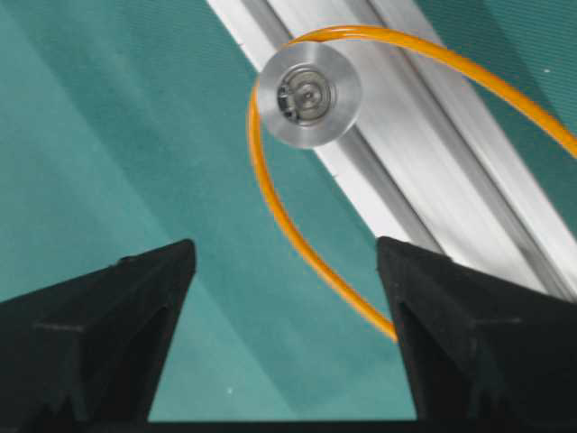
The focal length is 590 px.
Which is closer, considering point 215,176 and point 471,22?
point 471,22

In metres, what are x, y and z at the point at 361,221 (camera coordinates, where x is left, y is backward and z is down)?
(-0.033, -0.250, -0.001)

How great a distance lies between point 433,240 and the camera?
222 millimetres

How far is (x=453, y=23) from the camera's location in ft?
0.72

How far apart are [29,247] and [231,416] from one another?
0.13m

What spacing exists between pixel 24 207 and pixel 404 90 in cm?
18.1

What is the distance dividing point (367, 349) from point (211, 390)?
3.11 inches

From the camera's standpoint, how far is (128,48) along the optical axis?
0.24 meters

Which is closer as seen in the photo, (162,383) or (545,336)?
(545,336)

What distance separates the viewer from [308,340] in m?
0.27

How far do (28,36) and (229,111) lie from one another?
9.3cm

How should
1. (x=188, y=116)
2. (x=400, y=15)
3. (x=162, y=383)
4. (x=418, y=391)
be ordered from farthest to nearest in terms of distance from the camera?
(x=162, y=383) → (x=188, y=116) → (x=400, y=15) → (x=418, y=391)

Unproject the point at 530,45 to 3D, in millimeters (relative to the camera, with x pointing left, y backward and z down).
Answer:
(-93, -220, -67)

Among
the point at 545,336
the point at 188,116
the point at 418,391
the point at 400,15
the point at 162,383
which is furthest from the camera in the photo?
the point at 162,383

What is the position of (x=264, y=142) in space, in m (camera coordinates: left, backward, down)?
(0.008, -0.248, -0.035)

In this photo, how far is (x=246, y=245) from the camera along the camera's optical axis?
261 millimetres

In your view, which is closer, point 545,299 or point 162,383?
point 545,299

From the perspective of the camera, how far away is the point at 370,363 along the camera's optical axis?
0.27 m

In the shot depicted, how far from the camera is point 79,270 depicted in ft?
0.91

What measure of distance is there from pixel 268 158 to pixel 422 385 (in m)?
0.15

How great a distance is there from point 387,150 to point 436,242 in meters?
0.04

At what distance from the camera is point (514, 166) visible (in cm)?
20.8

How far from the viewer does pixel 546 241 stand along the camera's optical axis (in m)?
0.21
